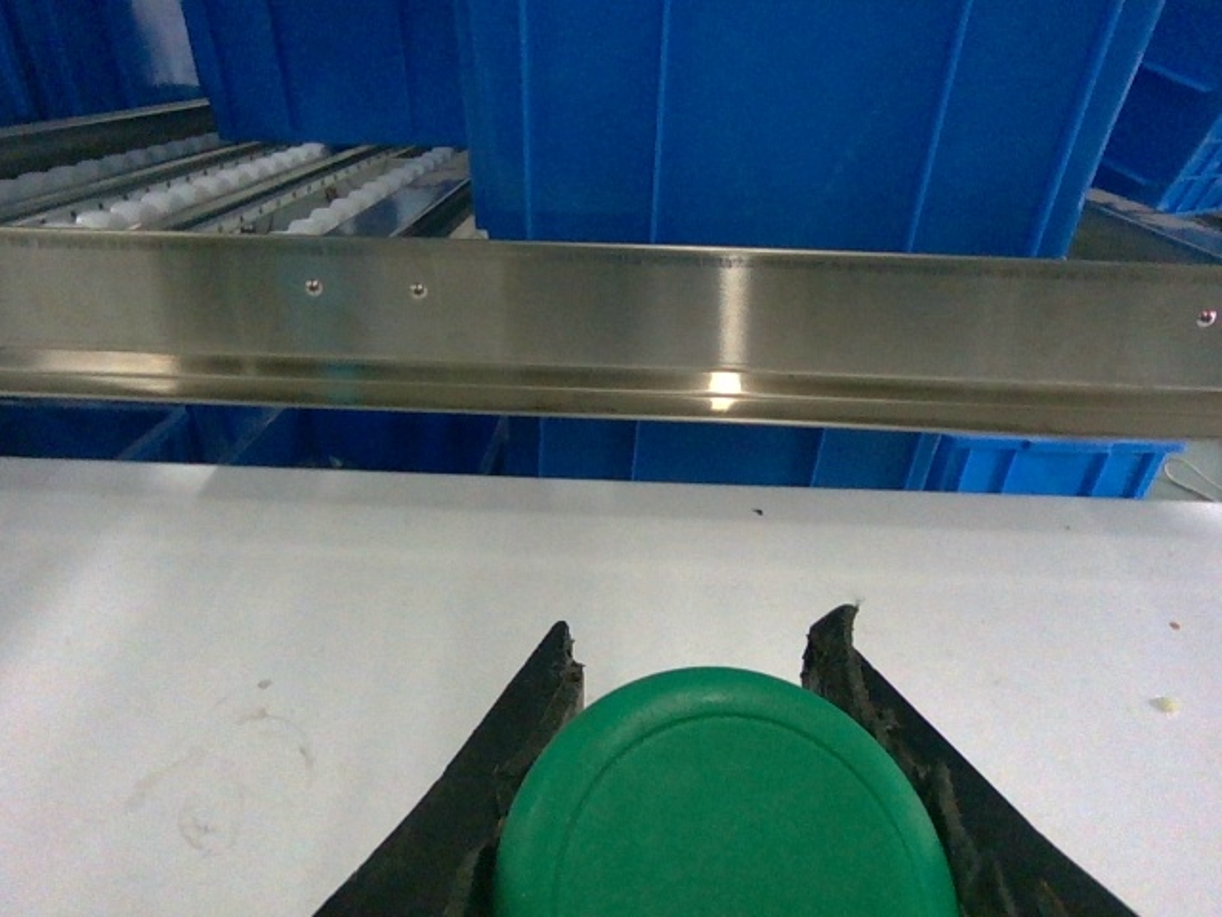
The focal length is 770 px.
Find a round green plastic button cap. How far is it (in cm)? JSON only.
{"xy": [711, 791], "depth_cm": 6.6}
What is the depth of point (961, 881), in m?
0.061
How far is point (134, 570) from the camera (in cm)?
44.7
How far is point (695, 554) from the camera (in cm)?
46.2
